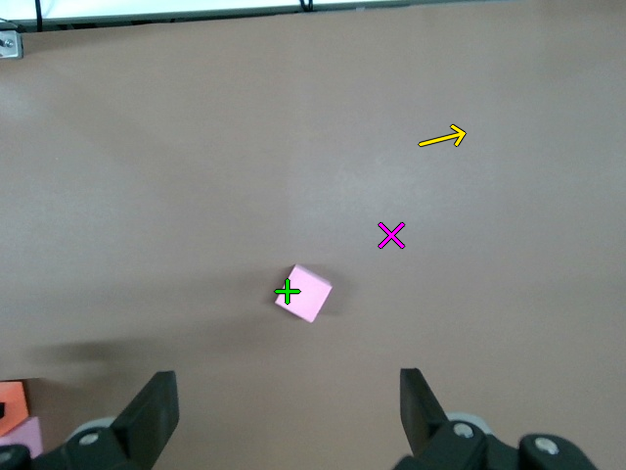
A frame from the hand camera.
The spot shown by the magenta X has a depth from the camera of 61.3 cm.
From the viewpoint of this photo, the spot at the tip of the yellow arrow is 61.0 cm away.
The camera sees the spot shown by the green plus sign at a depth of 55.3 cm.
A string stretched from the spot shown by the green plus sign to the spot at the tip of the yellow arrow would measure 37.7 cm.
